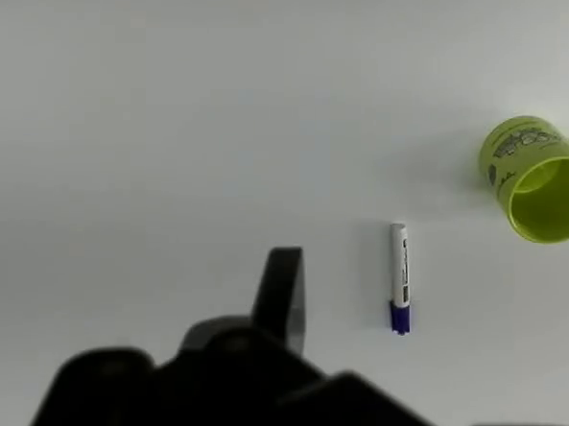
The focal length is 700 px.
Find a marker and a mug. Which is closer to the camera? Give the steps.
Marker: pixel (401, 278), depth: about 72.3 cm
Mug: pixel (516, 147), depth: about 62.6 cm
Depths: 62.6 < 72.3
Closer to the camera: mug
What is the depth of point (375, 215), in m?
0.698
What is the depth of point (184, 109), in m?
0.623
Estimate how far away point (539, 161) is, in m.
0.589
